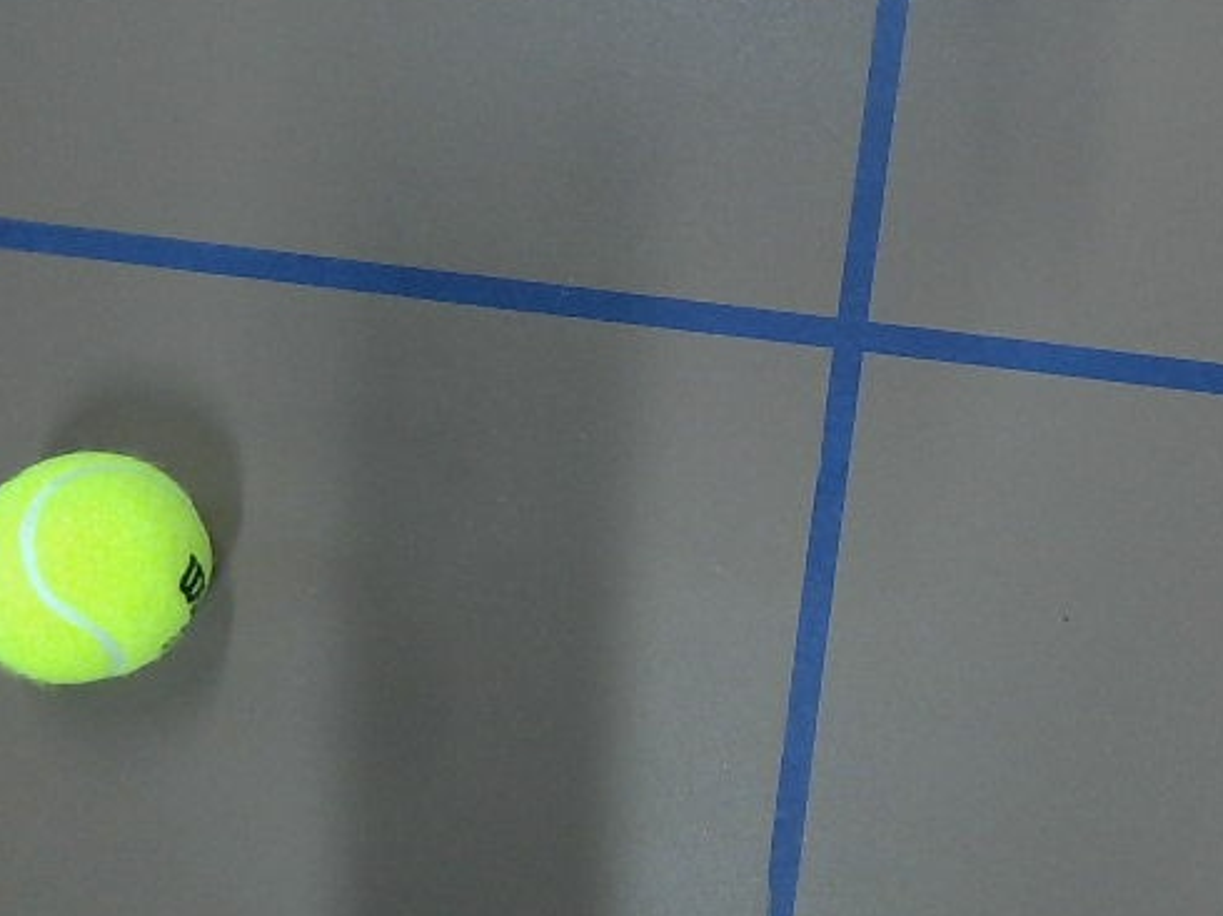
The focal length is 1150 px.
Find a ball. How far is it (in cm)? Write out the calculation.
Pixel: (81, 575)
Endpoints: (30, 466), (132, 670)
Size in pixels = √((132 - 30)² + (670 - 466)²) = 228 px
Real size ≈ 6.5 cm
Distance from the camera = focal length · real size / size in pixels = 1150 · 6.5 / 228 = 32.8 cm
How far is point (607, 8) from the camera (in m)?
0.380
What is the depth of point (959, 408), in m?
0.379
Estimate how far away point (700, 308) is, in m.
0.380
